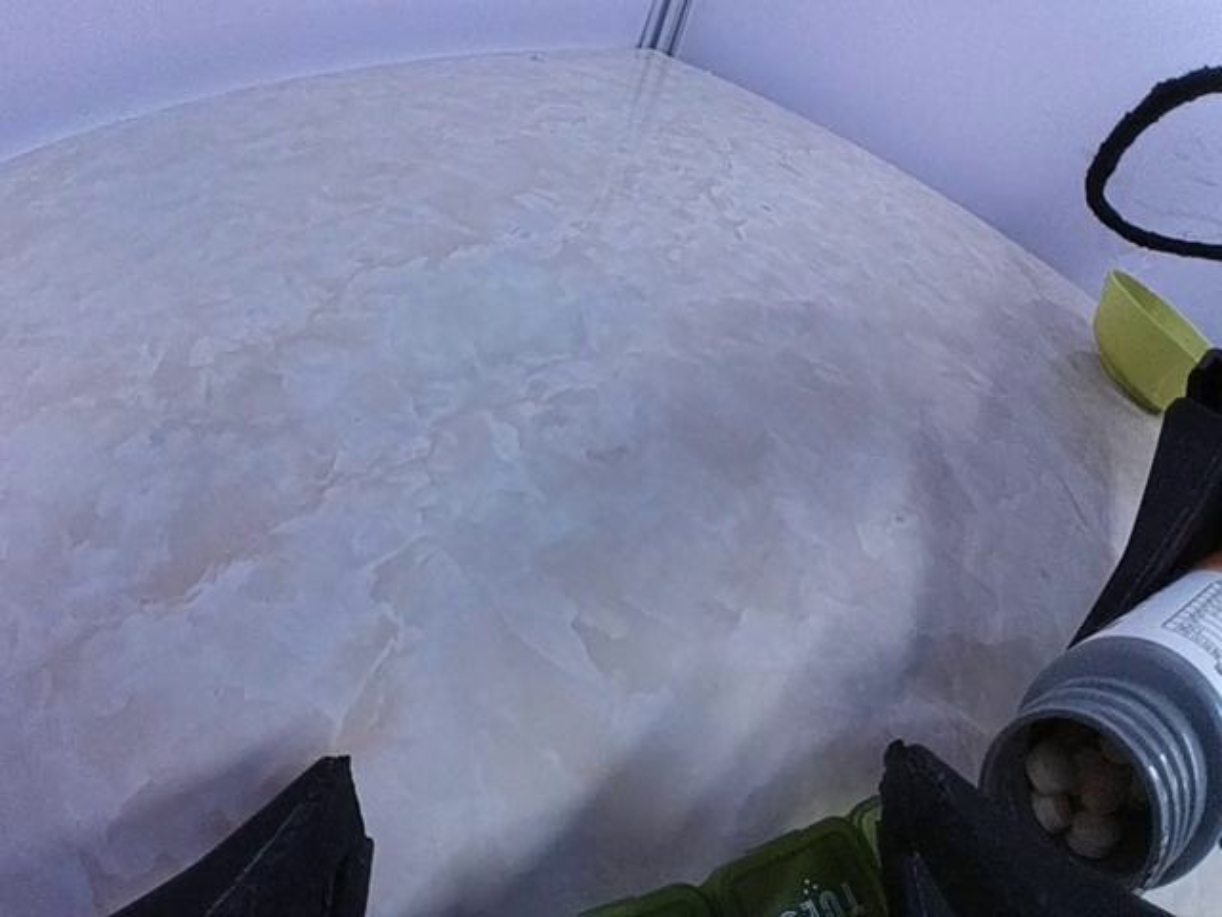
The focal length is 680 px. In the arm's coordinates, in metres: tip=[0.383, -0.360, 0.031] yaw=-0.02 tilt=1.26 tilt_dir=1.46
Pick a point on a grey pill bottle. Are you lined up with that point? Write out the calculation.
Grey pill bottle: at (1138, 682)
Where the gripper would land if lowered straight down: (586, 830)
Offset right in the image ≈ 0.080 m
Offset up in the image ≈ 0.002 m
Image right, in the arm's axes = (cos(yaw), sin(yaw)) = (cos(-0.02), sin(-0.02)) = (1.000, -0.020)
Image up, in the arm's axes = (-sin(yaw), cos(yaw)) = (0.020, 1.000)
Move = offset right × image right + offset up × image up = 0.080 × (1.000, -0.020) + 0.002 × (0.020, 1.000) = (0.080, 0.000) m
Goal = tip + move = (0.383, -0.360) + (0.080, 0.000) = (0.463, -0.360) m
Distance to move = √(0.080² + 0.000²) = 0.080 m
Lined up (within 0.02 m)? 0.080 ≥ 0.02, so no
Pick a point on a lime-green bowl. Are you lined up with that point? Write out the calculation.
Lime-green bowl: at (1152, 344)
Where the gripper would land if lowered straight down: (586, 830)
Offset right in the image ≈ 0.320 m
Offset up in the image ≈ 0.227 m
Image right, in the arm's axes = (cos(yaw), sin(yaw)) = (cos(-0.02), sin(-0.02)) = (1.000, -0.020)
Image up, in the arm's axes = (-sin(yaw), cos(yaw)) = (0.020, 1.000)
Move = offset right × image right + offset up × image up = 0.320 × (1.000, -0.020) + 0.227 × (0.020, 1.000) = (0.325, 0.221) m
Goal = tip + move = (0.383, -0.360) + (0.325, 0.221) = (0.708, -0.139) m
Distance to move = √(0.325² + 0.221²) = 0.393 m
Lined up (within 0.02 m)? 0.393 ≥ 0.02, so no
